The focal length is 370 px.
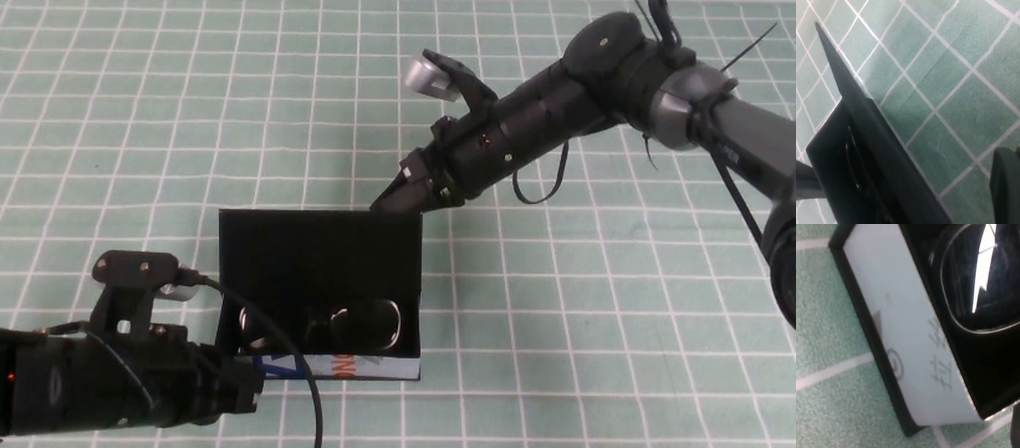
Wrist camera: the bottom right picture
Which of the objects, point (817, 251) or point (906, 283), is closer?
point (906, 283)

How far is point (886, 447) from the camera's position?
0.368 feet

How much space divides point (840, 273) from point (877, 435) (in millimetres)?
52

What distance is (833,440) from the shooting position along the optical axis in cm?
10.6

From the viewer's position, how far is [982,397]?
9.3cm

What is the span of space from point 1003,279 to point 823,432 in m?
0.07

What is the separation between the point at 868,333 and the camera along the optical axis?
11.7cm

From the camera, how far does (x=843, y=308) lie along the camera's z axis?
0.12 metres

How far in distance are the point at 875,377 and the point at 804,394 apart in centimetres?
2.2

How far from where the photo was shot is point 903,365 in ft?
0.36

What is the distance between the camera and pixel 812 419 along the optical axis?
0.344 ft

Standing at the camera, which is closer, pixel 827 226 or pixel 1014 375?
pixel 1014 375

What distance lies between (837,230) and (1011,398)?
0.235ft

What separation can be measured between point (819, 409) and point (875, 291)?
38 mm

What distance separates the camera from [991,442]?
129 millimetres

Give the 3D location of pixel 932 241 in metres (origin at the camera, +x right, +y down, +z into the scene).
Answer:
(0.006, -0.024, 0.095)

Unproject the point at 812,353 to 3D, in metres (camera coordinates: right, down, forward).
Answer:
(-0.028, 0.005, 0.110)

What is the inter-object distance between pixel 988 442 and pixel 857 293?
68 millimetres

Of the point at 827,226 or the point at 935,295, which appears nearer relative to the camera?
the point at 935,295

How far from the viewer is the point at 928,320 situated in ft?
0.31

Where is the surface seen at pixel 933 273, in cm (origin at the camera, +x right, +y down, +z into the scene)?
(0.7, -1.6, 9.4)
